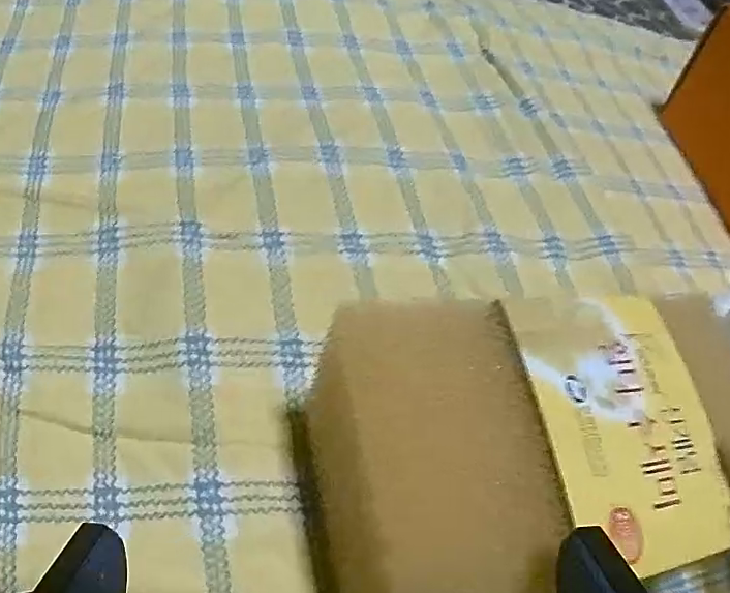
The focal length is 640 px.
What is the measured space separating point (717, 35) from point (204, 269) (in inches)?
12.19

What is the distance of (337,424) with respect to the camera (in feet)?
0.458

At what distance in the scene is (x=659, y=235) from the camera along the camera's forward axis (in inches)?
11.37

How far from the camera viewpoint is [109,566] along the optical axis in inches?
3.84

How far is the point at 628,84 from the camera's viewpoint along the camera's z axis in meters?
0.379

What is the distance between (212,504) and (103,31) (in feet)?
0.786

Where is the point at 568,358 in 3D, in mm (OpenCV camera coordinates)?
(48, 14, 146)

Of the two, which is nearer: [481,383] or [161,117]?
[481,383]

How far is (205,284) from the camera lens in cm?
20.5

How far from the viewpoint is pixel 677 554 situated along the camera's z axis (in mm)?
124

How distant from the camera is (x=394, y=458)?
12.5 cm

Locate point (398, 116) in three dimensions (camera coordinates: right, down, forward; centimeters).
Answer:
(1.6, -8.2, 28.4)

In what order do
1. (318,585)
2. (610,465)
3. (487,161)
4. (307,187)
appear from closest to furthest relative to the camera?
(610,465) → (318,585) → (307,187) → (487,161)

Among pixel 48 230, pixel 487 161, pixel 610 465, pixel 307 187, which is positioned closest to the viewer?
pixel 610 465

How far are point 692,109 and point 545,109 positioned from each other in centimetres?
9.9

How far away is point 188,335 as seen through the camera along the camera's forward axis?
192 millimetres

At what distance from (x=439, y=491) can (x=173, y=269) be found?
0.124m

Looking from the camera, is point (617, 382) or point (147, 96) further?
point (147, 96)

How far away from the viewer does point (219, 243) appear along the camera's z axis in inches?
8.50

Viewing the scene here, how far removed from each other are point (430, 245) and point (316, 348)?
0.066 m

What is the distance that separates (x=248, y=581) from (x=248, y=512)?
0.019 m

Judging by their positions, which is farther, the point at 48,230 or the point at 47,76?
the point at 47,76

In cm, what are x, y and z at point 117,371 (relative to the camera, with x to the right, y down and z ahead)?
(-7.4, 2.1, 17.9)
